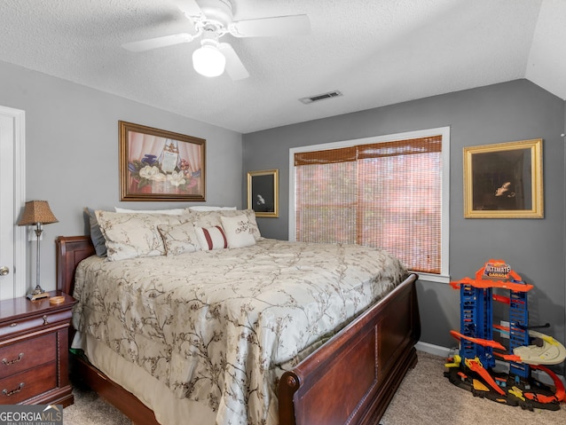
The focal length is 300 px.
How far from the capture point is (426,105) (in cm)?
302

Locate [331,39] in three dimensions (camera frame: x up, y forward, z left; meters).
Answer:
(1.14, 2.00, -0.32)

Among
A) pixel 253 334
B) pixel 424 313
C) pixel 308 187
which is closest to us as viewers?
pixel 253 334

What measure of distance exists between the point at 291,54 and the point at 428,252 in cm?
223

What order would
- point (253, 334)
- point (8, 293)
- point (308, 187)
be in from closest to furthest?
point (253, 334)
point (8, 293)
point (308, 187)

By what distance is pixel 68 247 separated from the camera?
254 cm

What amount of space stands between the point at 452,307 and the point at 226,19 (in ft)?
9.80

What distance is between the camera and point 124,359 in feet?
6.30

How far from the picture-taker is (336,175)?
3.62 m

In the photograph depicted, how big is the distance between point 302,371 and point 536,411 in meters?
1.99

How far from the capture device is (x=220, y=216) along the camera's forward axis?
3311 mm

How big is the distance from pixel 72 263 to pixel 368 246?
284cm

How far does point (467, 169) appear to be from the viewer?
9.16 feet

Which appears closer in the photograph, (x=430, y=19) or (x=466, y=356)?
(x=430, y=19)

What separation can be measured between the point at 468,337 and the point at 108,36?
3380 millimetres

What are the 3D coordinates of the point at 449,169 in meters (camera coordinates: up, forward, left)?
(0.41, 2.90, -1.58)

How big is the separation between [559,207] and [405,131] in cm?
142

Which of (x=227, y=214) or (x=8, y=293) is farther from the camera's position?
(x=227, y=214)

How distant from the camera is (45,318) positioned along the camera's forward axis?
2037 millimetres

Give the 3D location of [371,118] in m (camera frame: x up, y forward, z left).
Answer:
(1.04, 3.36, -0.97)

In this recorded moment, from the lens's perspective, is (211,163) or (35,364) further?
(211,163)

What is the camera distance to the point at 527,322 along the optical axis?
7.57 ft

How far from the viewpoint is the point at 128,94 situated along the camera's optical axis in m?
2.95
